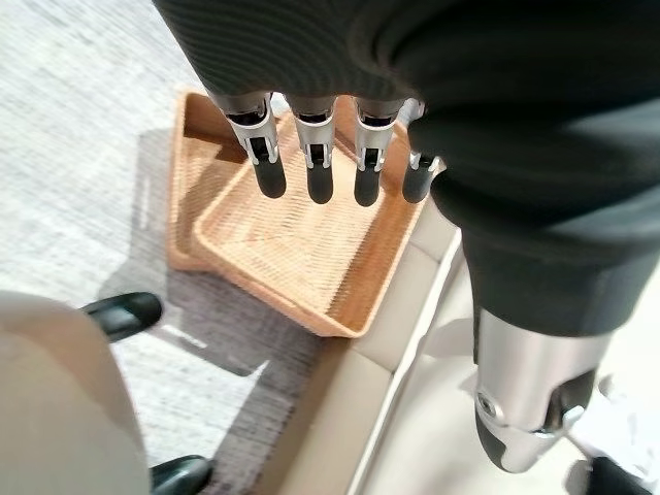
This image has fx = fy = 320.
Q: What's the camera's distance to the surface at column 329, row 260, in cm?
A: 56.5
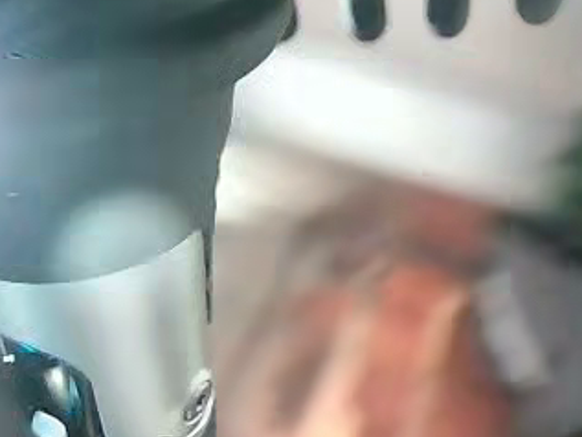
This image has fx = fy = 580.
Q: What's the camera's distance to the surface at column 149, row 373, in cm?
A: 8.0
